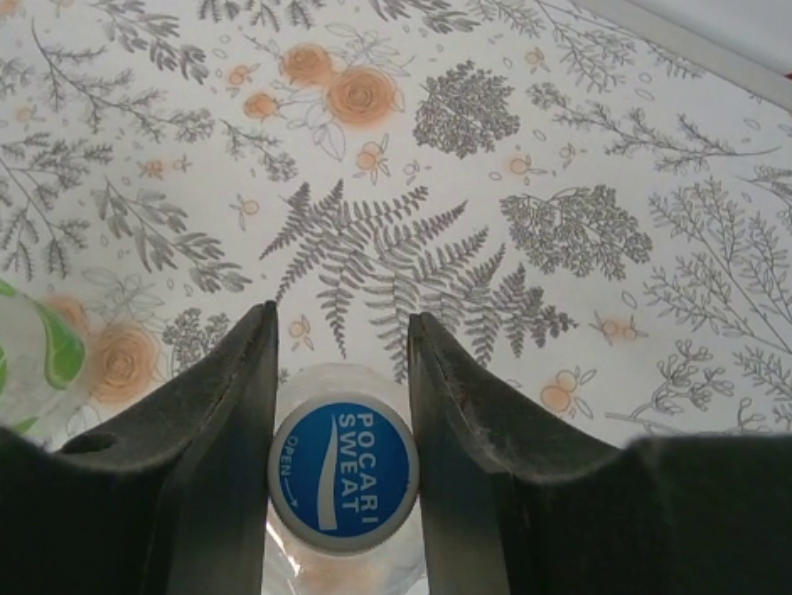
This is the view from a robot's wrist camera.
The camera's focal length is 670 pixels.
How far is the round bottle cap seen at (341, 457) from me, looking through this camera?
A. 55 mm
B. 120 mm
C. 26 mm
B.
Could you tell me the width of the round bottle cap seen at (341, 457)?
27 mm.
